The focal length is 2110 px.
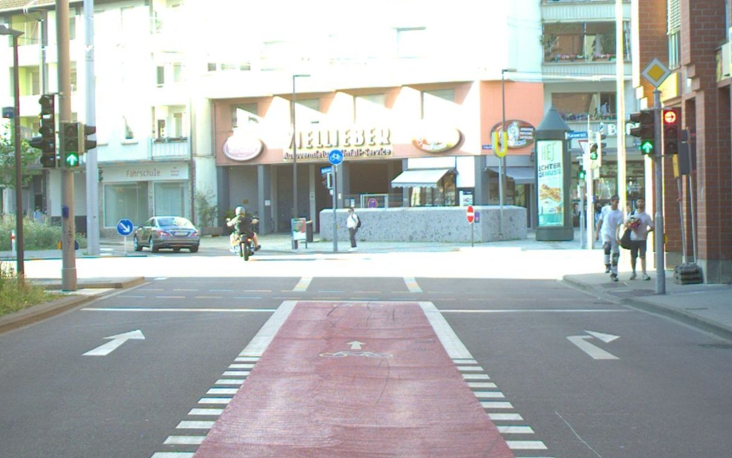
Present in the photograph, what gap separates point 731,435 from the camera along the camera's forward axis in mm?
14835

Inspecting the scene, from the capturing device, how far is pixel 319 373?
784 inches

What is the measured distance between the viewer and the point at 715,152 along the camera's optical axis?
134 ft

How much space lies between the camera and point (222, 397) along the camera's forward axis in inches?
675

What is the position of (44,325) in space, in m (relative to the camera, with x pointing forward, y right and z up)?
(27.35, -4.16, -1.24)

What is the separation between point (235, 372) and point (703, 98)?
85.6 ft

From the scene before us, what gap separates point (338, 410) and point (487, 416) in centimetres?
114

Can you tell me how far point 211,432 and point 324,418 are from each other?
1.37 metres

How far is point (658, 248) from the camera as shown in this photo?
4283 centimetres

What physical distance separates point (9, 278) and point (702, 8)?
16.4m

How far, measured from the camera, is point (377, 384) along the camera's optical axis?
18.8 m

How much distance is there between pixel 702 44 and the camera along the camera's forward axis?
134 ft

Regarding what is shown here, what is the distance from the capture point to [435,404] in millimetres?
16909

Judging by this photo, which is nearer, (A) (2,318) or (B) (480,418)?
(B) (480,418)

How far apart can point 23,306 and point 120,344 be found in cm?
582

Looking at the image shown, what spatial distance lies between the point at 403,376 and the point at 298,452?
630cm

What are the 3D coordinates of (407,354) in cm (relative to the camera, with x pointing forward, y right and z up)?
(2272, 45, -134)

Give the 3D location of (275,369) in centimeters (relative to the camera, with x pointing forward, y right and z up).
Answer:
(2018, -86, -133)

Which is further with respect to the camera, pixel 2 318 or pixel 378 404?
pixel 2 318

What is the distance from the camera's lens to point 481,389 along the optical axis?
732 inches
